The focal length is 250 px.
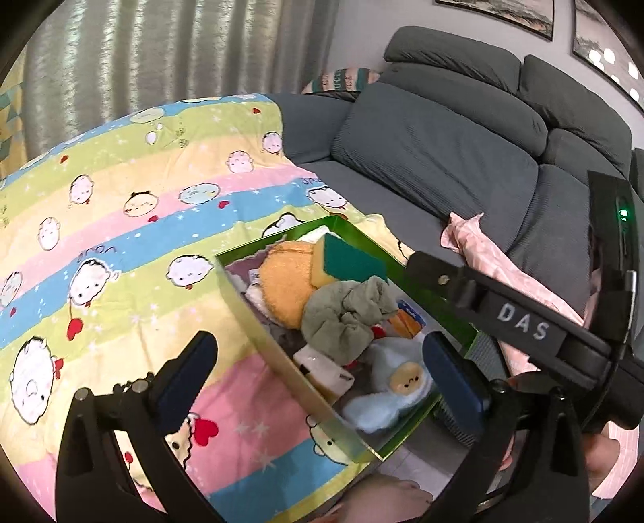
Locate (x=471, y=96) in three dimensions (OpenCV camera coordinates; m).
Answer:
(0.513, -0.575, 0.587)

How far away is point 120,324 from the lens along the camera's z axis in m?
0.254

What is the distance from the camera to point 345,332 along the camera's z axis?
19.9 cm

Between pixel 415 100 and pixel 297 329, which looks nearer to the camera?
pixel 297 329

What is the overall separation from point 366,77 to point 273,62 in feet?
1.559

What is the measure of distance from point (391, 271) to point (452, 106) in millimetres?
712

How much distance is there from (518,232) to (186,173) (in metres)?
0.947

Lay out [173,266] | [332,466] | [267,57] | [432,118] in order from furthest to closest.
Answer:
[267,57] → [432,118] → [173,266] → [332,466]

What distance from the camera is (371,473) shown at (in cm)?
20.0

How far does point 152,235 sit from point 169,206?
0.336 ft

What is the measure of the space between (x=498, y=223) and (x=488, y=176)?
0.140 m

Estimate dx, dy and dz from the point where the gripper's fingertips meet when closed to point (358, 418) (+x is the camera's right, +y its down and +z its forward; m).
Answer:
(0.031, 0.100, 0.054)

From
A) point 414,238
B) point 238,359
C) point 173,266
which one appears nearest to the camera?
point 238,359

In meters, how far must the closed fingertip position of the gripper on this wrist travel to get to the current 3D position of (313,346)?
0.075

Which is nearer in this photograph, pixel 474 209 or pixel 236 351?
pixel 236 351

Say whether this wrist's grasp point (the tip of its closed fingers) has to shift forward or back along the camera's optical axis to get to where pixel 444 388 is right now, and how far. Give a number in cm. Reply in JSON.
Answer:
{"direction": "back", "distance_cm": 5.0}

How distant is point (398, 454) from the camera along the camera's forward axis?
20.1 centimetres

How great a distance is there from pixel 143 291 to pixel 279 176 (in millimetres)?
461

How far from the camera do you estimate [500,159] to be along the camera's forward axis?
0.545 m

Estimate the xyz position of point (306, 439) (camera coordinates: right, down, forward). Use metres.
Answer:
(-0.017, 0.179, 0.205)

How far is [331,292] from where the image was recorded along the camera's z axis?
9.15 inches

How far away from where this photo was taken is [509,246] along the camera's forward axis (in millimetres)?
588

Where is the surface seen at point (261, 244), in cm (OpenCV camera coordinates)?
(-7.6, -2.4, 30.2)

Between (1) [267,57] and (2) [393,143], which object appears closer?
(2) [393,143]

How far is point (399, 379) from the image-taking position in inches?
7.02

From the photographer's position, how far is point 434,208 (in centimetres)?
65.2

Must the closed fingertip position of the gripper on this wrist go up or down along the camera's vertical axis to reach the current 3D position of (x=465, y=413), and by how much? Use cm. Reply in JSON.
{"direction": "down", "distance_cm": 1.8}
